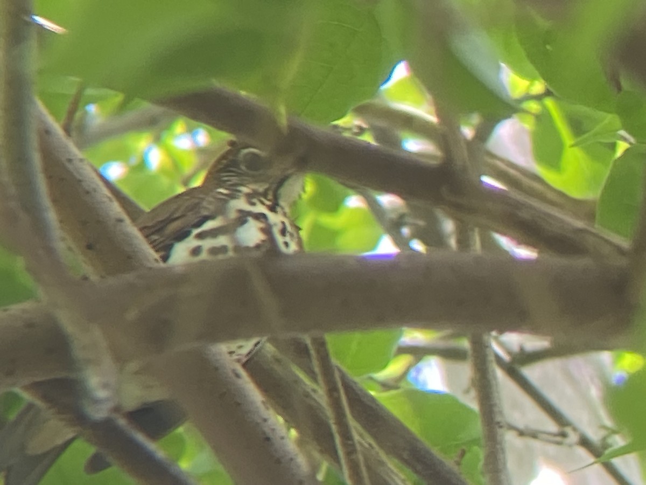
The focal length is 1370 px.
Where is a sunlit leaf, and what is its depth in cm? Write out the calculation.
Position in the image: (564, 151)
Edge pixels: (550, 98), (589, 196)
Size in pixels = sqrt((589 - 550)**2 + (196 - 98)**2) = 105 px
Physical size ~ 5.1 cm
Depth = focal length * physical size / size in pixels = 1370 * 5.1 / 105 = 66.5 cm
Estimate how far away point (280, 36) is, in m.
0.331
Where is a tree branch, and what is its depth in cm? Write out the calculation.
Position in the image: (395, 175)
Edge pixels: (159, 101), (624, 253)
Size in pixels = sqrt((624 - 159)**2 + (253 - 101)**2) = 489 px
Physical size ~ 16.7 cm
Depth = focal length * physical size / size in pixels = 1370 * 16.7 / 489 = 46.8 cm
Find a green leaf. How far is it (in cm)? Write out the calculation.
Position in the image: (435, 418)
Edge pixels: (378, 394), (481, 442)
Size in pixels = sqrt((481 - 378)**2 + (442 - 394)**2) = 114 px
Physical size ~ 5.2 cm
Depth = focal length * physical size / size in pixels = 1370 * 5.2 / 114 = 62.5 cm
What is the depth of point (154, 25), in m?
0.317
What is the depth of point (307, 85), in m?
0.427
